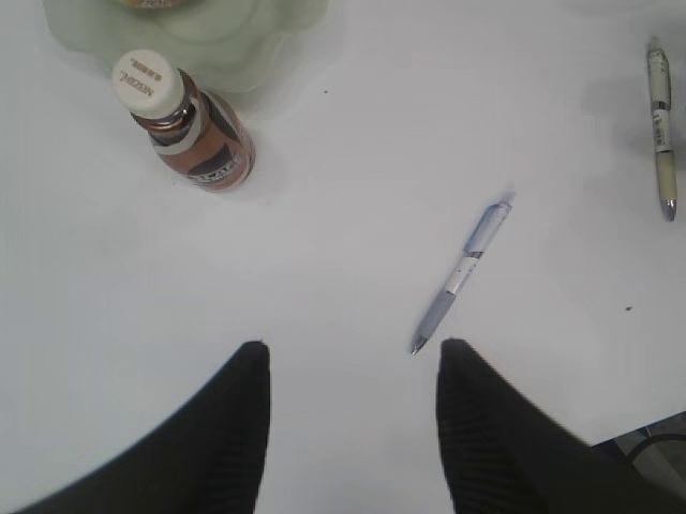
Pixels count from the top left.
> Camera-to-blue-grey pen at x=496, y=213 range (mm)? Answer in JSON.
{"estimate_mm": 412}
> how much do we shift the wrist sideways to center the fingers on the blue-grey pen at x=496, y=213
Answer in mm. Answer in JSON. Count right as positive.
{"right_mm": 115}
